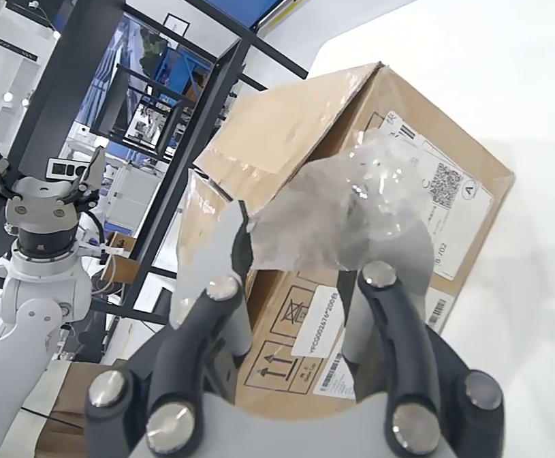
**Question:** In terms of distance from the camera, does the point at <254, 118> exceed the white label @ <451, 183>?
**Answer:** yes

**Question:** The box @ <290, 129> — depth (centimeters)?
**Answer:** 22.8 cm

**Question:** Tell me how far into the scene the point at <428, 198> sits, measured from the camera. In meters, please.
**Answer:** 0.217 m

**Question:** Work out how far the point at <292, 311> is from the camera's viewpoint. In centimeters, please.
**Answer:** 20.8 cm

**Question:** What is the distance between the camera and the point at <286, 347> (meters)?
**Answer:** 0.215 m

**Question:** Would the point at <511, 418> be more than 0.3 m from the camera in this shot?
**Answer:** no

